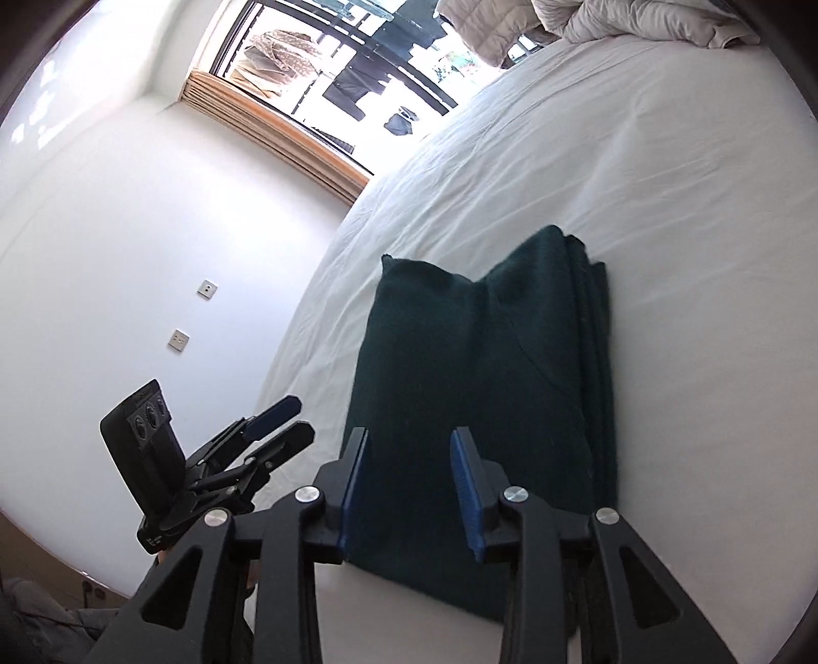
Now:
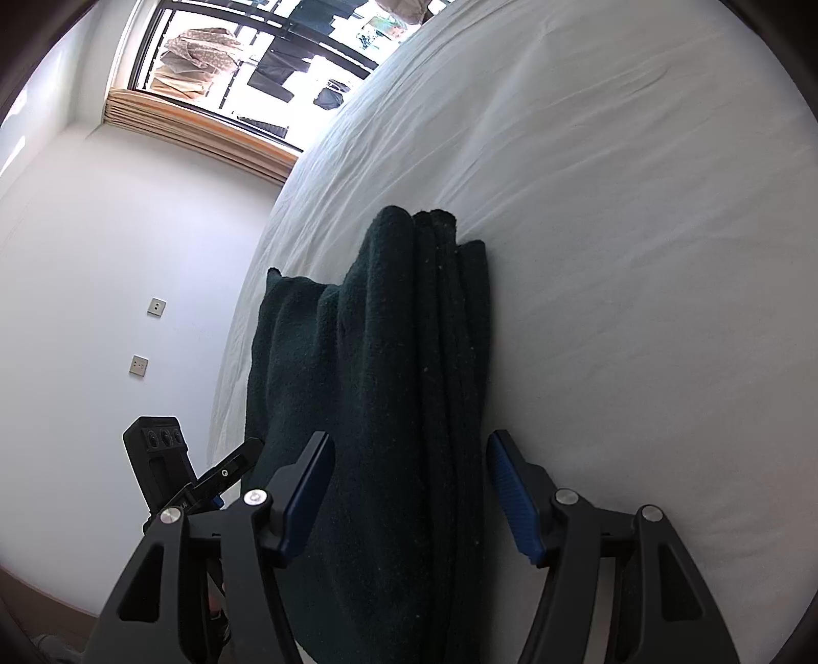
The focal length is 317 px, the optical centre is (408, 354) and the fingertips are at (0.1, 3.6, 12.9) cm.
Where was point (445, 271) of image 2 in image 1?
[589, 280]
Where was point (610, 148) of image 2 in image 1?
[686, 215]
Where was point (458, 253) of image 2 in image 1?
[594, 265]
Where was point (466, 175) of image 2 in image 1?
[582, 219]
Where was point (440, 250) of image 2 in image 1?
[583, 264]
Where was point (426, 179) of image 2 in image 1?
[545, 215]
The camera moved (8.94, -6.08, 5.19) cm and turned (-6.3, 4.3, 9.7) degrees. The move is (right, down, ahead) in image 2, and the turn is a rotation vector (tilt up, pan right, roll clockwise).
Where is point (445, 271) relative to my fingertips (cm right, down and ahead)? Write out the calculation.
Match in image 1: (589, 280)
Lens distortion: too large to triangulate
Estimated depth ≈ 14.6 cm
Right of the camera = (x - centre x) · depth / focal length = (445 - 408) · 14.6 / 317 = 1.7 cm
Down from the camera = (y - centre y) · depth / focal length = (271 - 354) · 14.6 / 317 = -3.8 cm
Offset = (right, down, depth) - fingertips = (1.7, -3.8, 14.6) - (0.1, 3.6, 12.9) = (1.6, -7.4, 1.7) cm
If I closed now, would that point be between the fingertips? no
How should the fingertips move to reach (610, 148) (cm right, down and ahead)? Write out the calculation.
Match in image 1: (686, 215)
Lens distortion: too large to triangulate
Estimated depth ≈ 12.2 cm
Right of the camera ≈ 11.3 cm
Down from the camera ≈ -11.6 cm
Offset = (right, down, depth) - fingertips = (11.3, -11.6, 12.2) - (0.1, 3.6, 12.9) = (11.2, -15.2, -0.7) cm
If I closed now, would that point be between the fingertips? no
